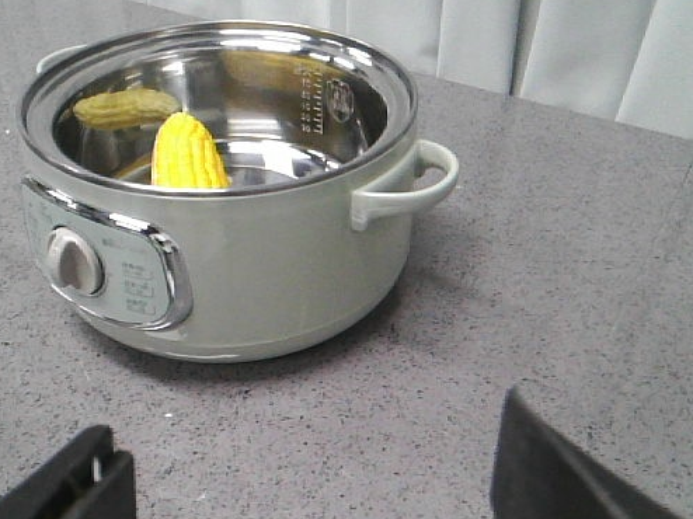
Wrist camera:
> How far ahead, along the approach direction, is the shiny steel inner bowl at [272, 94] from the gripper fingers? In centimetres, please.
43.8 cm
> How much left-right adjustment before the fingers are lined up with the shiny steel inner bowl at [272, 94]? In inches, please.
0.9 in left
